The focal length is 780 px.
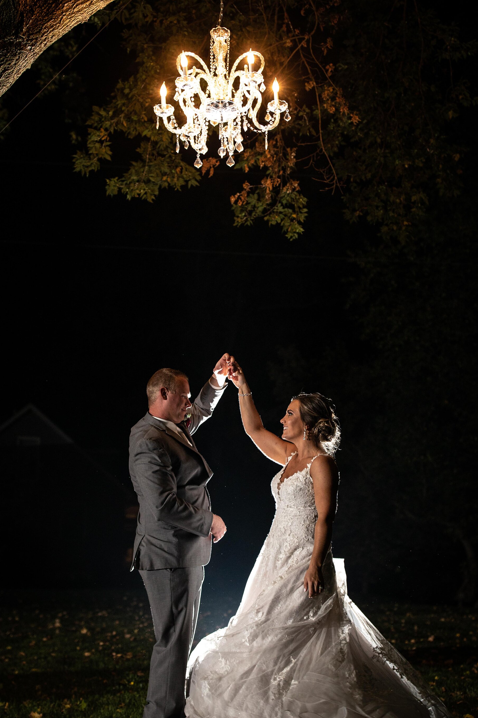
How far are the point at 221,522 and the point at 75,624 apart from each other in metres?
8.73

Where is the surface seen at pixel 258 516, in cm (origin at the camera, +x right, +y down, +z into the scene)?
(78, 635, 3131)

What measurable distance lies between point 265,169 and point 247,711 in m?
8.57

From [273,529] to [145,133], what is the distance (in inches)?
223

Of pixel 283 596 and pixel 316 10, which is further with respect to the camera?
pixel 316 10

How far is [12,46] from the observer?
5.01m

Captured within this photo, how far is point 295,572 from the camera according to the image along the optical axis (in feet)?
17.0

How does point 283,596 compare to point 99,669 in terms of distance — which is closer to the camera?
point 283,596

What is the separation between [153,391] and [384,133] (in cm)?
570

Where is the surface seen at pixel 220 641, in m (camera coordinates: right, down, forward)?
(-0.12, 1.87, 5.14)

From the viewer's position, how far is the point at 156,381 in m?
5.17

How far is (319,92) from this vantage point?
9.42 m

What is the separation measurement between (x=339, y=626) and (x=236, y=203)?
19.4 feet

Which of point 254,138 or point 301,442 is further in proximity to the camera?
point 254,138

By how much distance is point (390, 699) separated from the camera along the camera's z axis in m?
4.88

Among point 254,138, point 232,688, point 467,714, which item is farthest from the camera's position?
point 254,138

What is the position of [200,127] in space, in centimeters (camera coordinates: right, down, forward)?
(-32, -192, 652)

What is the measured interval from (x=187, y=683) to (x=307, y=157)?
6141 millimetres

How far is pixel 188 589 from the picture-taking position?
4.86 metres

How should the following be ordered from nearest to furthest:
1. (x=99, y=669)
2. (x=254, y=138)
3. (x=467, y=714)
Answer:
1. (x=467, y=714)
2. (x=99, y=669)
3. (x=254, y=138)

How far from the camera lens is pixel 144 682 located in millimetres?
7422

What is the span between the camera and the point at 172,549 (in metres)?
4.83

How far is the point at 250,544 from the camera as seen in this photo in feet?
97.6
